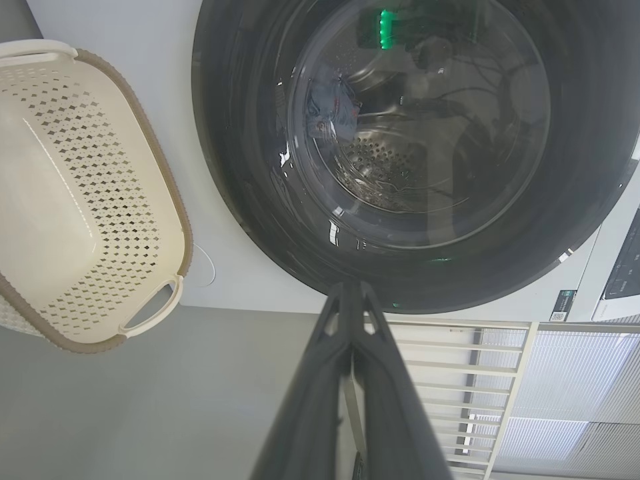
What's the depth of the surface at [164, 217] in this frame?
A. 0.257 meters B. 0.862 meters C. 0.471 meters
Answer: C
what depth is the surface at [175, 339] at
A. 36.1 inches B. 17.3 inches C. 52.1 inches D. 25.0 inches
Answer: D
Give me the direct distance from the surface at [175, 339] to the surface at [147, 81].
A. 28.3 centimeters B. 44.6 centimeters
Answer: B
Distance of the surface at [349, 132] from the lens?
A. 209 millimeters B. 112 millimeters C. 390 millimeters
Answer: C
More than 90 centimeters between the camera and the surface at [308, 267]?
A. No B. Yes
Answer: A
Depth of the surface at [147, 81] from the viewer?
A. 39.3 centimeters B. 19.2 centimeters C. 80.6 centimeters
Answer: A
